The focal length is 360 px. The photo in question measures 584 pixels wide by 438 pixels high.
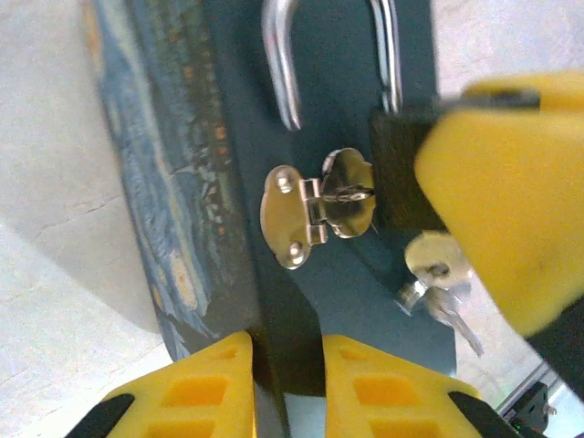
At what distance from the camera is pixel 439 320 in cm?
10.8

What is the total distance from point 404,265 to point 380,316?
1.6 centimetres

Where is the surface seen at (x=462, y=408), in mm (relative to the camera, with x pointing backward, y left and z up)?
(-58, -29, -31)

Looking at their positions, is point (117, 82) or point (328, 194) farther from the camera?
point (117, 82)

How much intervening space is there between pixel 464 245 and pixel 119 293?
17.0 cm

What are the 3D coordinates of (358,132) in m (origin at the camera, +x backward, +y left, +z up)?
(-0.087, -0.017, 0.021)

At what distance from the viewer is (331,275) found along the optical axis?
86mm

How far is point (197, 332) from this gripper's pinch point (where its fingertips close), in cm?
4.2

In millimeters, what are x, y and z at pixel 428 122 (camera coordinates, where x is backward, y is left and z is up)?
(-70, -28, 19)

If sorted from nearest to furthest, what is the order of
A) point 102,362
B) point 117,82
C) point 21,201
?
point 117,82 → point 21,201 → point 102,362

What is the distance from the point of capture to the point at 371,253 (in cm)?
9.3

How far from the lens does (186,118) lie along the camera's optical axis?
0.08m

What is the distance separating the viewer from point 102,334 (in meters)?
0.18

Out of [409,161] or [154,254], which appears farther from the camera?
[154,254]

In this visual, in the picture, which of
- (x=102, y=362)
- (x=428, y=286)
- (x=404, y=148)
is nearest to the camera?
(x=404, y=148)

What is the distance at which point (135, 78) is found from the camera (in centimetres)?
10.6

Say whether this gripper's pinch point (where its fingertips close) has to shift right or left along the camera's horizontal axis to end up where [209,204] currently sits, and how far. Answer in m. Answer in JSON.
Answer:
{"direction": "left", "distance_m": 0.019}

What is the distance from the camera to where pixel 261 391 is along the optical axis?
0.08m

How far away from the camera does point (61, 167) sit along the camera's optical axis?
16.4 cm

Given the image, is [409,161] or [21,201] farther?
[21,201]

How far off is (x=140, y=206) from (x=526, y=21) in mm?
437

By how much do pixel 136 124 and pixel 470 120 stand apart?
9.8cm

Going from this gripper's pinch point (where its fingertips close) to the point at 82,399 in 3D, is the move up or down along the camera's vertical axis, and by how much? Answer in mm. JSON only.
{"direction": "down", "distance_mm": 55}

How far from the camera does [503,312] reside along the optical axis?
6.0 centimetres

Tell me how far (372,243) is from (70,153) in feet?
0.48

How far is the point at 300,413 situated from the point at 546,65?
1.603ft

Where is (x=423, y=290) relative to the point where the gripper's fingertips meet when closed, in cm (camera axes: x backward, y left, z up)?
(-0.7, -3.8, 1.5)
